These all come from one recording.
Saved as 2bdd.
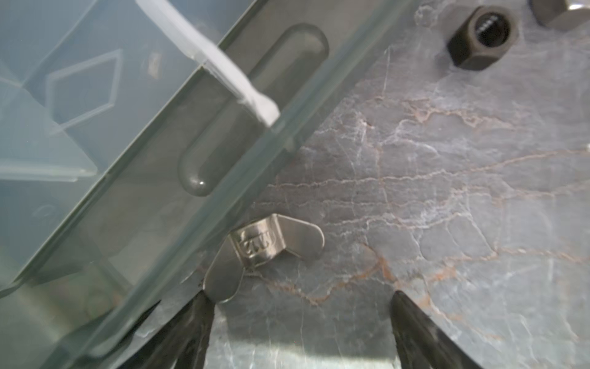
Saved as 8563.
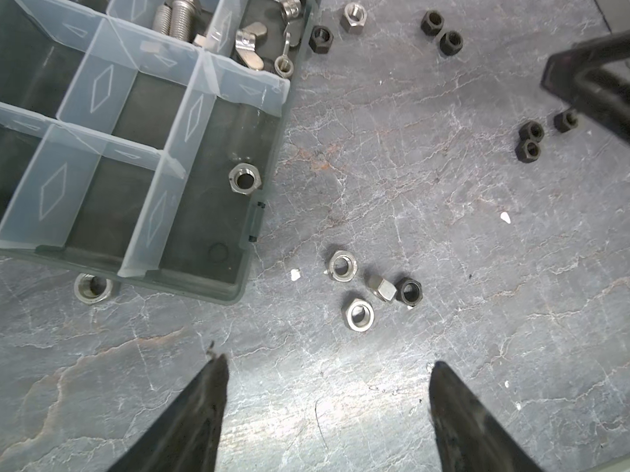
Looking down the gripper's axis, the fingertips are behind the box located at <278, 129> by seventeen centimetres.
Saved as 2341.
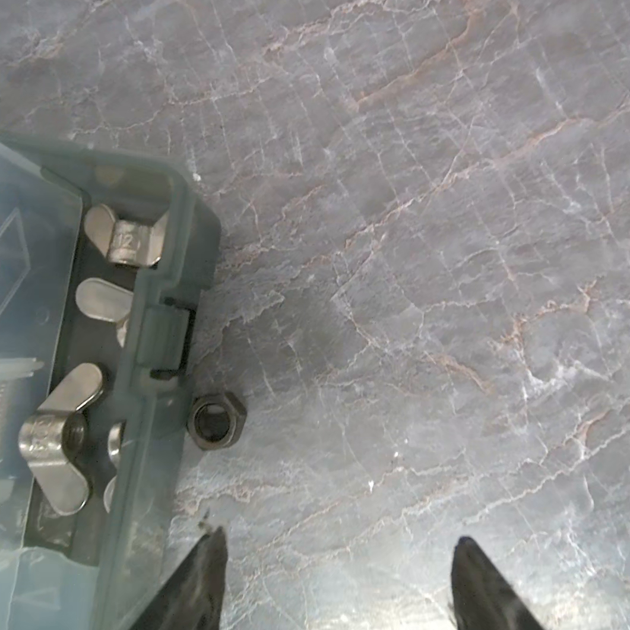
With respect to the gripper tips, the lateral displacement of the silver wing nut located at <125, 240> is eight centimetres left.
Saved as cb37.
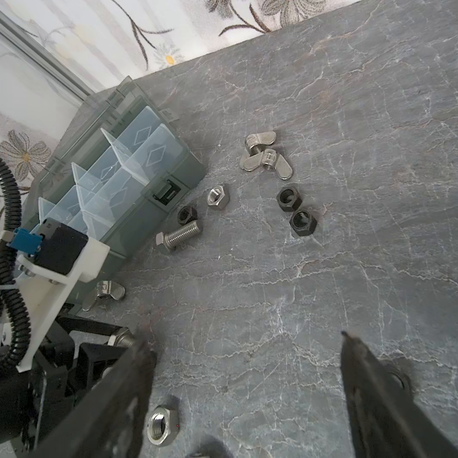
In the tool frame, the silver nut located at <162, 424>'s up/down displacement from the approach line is nineteen centimetres down.
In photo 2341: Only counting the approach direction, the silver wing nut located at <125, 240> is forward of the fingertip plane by nine centimetres.
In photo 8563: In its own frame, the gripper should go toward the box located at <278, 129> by four centimetres left and four centimetres up.
